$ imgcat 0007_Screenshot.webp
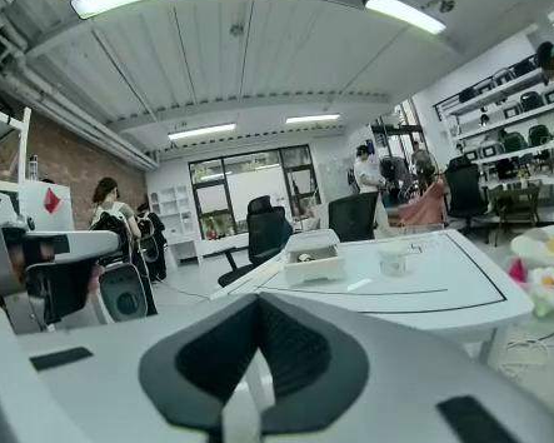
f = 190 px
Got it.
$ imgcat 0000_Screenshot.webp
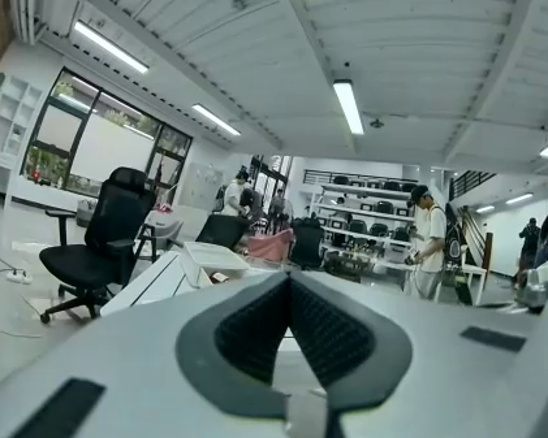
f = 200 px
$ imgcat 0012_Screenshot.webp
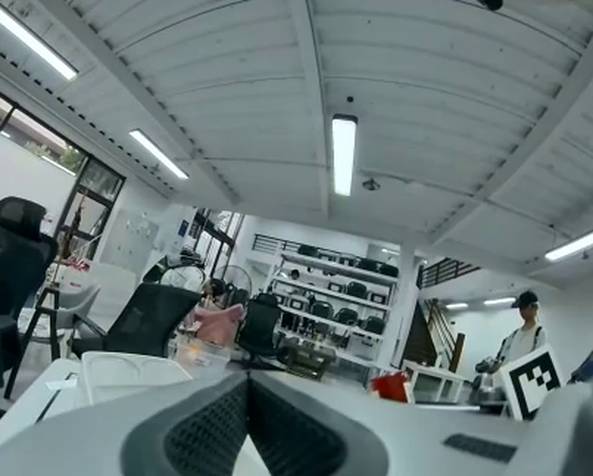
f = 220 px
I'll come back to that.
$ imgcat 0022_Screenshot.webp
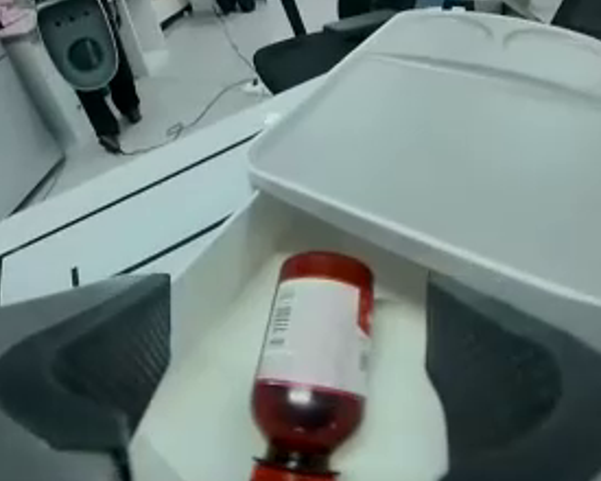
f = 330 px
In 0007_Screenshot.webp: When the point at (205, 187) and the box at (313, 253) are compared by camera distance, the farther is the point at (205, 187).
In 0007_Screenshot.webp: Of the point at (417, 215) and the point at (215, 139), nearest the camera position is the point at (417, 215).
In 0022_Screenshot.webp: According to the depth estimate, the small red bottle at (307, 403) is 0.12 m from the camera.
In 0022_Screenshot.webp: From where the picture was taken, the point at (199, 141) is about 0.30 m away.
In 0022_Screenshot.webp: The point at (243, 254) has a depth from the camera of 0.17 m.
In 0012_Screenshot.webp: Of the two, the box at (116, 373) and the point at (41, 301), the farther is the point at (41, 301).
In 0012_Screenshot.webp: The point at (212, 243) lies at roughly 4.18 m from the camera.
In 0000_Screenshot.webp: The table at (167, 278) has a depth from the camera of 0.60 m.
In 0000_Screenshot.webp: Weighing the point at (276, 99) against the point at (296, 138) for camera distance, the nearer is the point at (276, 99).
